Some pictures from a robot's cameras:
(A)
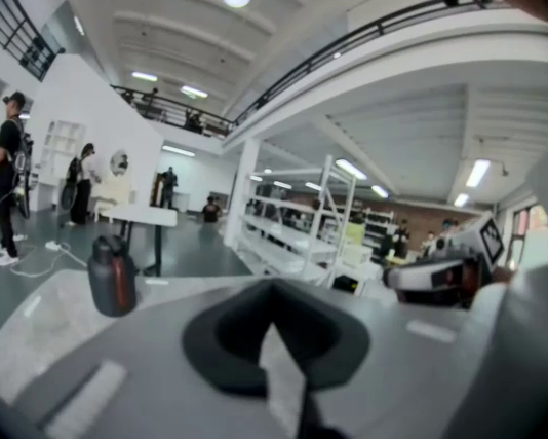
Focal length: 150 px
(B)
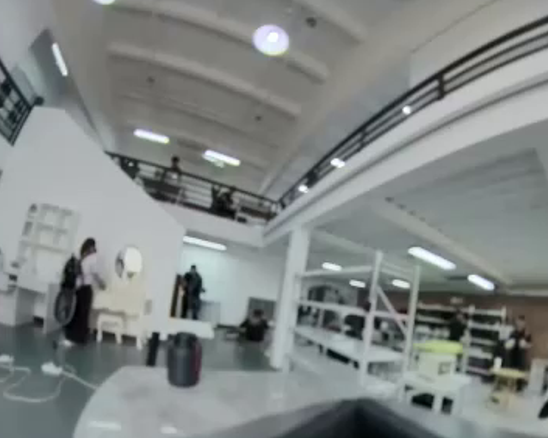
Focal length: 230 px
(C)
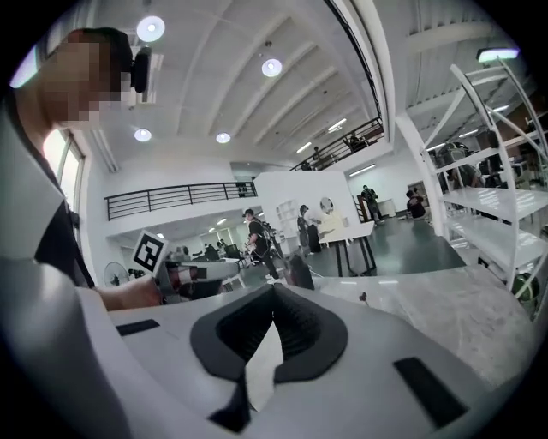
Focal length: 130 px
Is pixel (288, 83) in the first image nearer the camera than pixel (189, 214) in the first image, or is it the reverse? Pretty sure it's pixel (288, 83) in the first image.
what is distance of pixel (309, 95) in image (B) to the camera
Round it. 6.2 meters from the camera.
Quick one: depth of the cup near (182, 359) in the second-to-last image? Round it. The depth is 0.8 meters.
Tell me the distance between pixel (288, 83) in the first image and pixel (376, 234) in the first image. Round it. Straight line: 5.8 meters.
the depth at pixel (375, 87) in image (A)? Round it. About 1.0 meters.
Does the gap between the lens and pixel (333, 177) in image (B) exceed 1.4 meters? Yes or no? yes
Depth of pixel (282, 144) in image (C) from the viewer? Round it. 7.5 meters or so.
